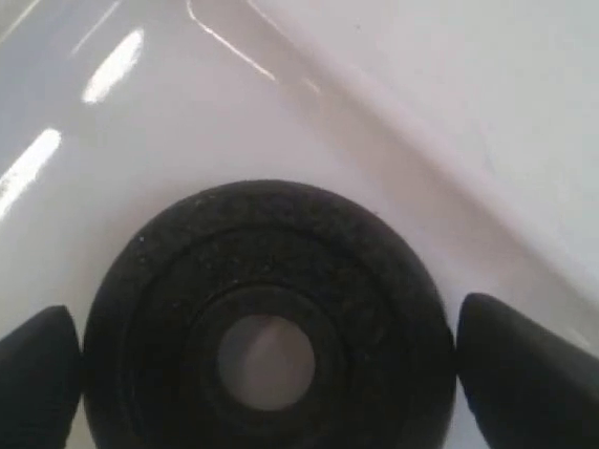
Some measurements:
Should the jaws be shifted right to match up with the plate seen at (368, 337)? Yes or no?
Yes.
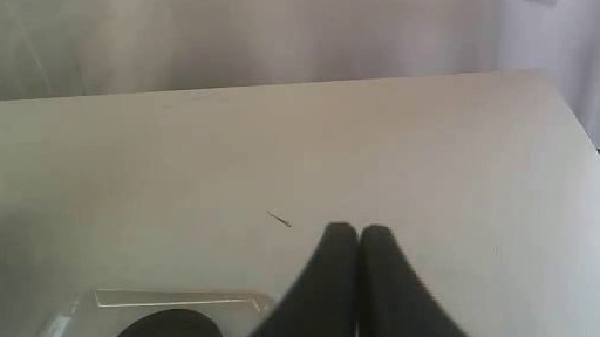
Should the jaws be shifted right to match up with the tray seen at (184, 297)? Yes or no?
No.
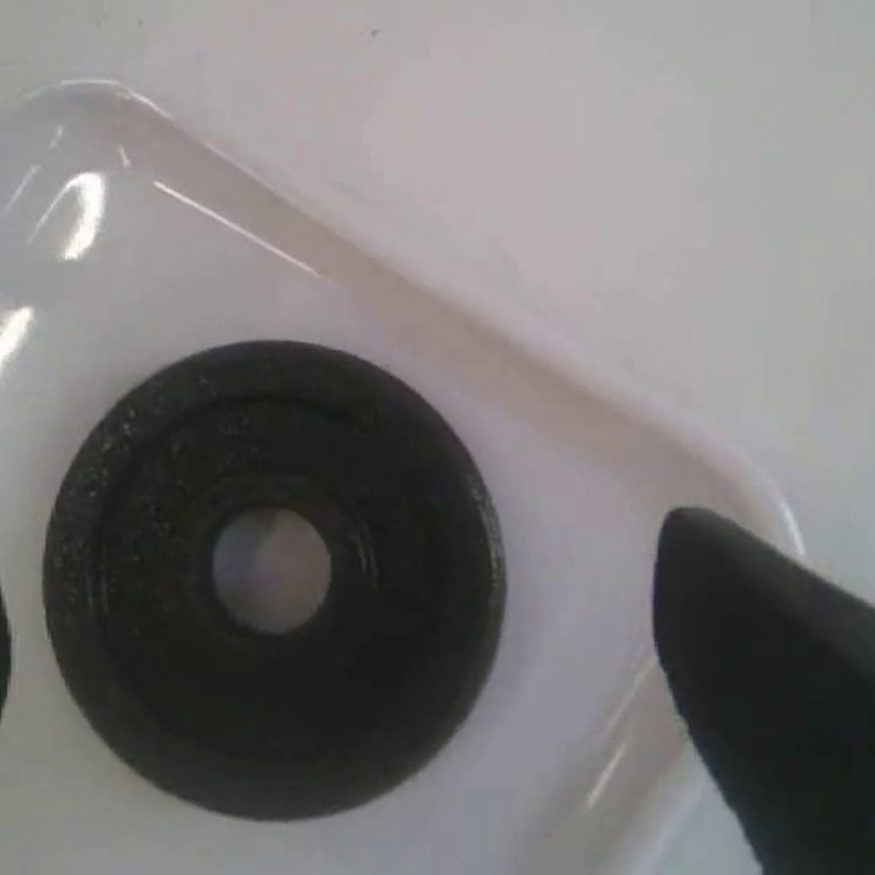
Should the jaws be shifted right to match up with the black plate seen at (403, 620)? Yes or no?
Yes.
